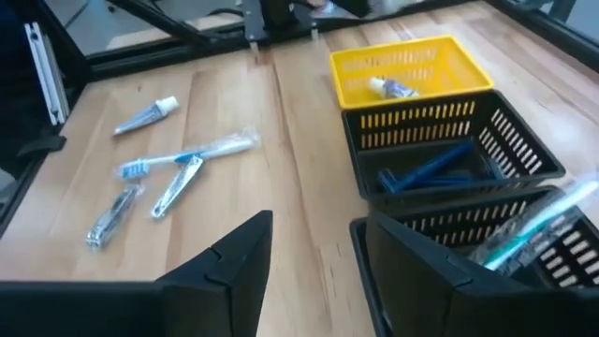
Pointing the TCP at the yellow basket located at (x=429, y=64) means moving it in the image up.
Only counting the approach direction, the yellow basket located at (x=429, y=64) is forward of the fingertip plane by 30.9 cm.
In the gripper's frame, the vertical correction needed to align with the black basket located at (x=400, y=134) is 2.2 cm down.
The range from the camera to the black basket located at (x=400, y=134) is 32.3 cm.
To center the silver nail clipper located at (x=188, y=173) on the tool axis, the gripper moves 13.1 cm to the left and 6.6 cm down.
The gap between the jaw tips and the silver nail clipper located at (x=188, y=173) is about 26.4 cm.
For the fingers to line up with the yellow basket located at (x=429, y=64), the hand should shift 15.5 cm to the right.
